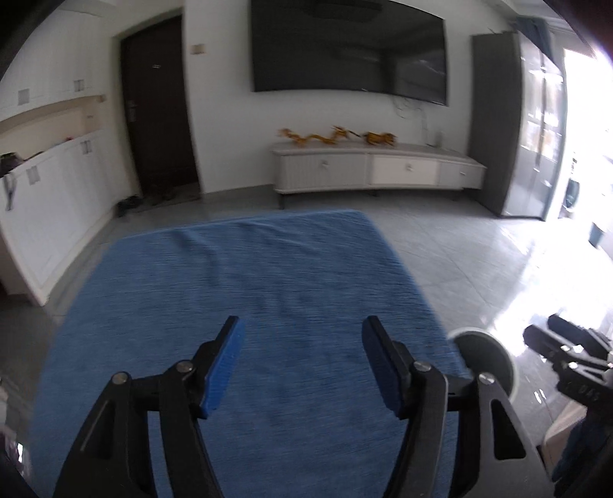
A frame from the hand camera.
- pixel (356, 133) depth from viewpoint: 156 centimetres.
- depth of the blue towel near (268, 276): 34 centimetres.
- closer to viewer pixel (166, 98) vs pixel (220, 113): Pixel (220, 113).
